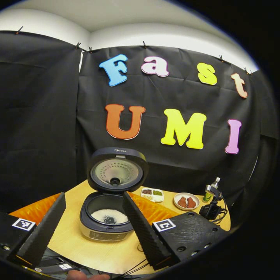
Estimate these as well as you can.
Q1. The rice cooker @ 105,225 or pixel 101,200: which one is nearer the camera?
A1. The rice cooker @ 105,225

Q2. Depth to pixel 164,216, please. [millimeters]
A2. 90 millimeters

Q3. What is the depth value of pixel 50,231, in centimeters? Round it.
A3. 6 centimeters

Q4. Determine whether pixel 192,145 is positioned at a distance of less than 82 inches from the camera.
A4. Yes

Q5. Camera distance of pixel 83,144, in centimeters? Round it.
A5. 98 centimeters

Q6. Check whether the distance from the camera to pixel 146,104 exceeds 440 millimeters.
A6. Yes

